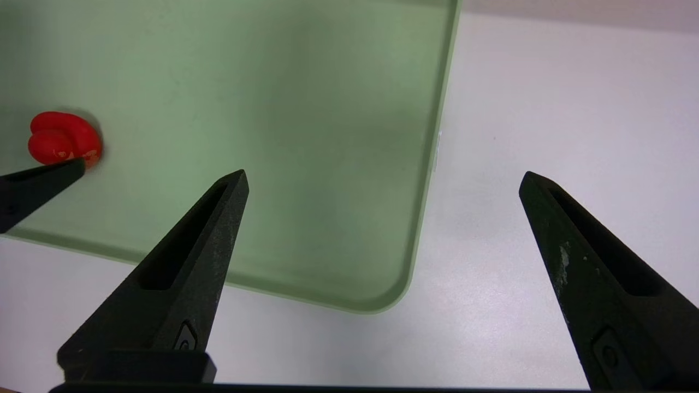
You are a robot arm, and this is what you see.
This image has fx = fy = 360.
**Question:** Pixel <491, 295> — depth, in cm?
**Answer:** 26.0

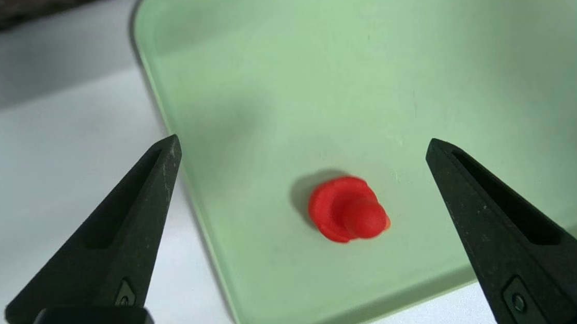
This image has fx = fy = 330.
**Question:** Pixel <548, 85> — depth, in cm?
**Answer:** 26.4

